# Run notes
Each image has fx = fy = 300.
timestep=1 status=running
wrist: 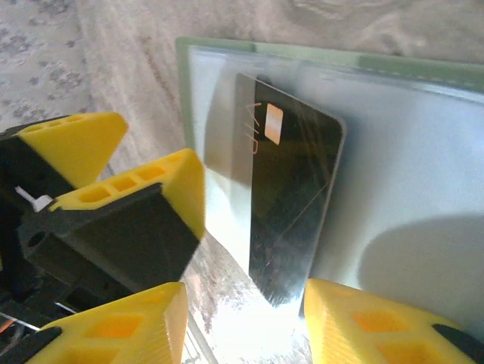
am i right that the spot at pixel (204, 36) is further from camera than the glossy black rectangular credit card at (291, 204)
yes
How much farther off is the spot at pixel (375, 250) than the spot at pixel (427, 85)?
approx. 21mm
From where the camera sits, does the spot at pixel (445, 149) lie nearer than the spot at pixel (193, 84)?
yes
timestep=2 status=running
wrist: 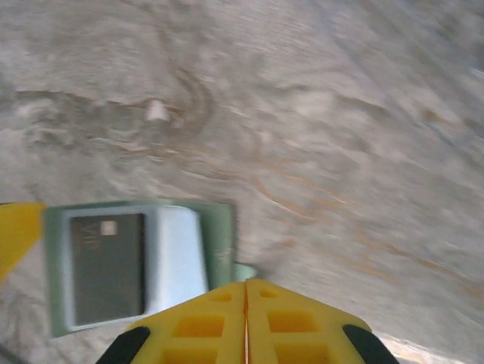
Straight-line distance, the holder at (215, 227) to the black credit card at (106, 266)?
approx. 92mm
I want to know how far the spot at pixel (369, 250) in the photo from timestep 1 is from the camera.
approx. 87mm
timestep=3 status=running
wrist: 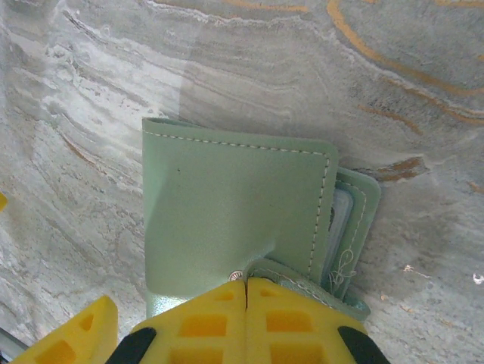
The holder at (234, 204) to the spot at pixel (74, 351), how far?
approx. 79mm
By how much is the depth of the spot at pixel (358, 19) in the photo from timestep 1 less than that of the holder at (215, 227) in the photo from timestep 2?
143mm
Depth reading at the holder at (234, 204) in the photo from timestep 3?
approx. 92mm
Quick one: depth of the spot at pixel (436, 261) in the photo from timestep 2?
approx. 150mm
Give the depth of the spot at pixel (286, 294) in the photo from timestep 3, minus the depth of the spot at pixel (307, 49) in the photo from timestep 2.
-103mm
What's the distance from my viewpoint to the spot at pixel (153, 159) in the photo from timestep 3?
approx. 100mm
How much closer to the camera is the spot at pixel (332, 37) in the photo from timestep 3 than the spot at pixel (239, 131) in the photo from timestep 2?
124mm
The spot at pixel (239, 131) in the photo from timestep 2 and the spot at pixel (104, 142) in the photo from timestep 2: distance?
approx. 150mm
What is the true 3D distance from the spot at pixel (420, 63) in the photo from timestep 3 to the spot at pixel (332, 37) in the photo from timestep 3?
approx. 24mm
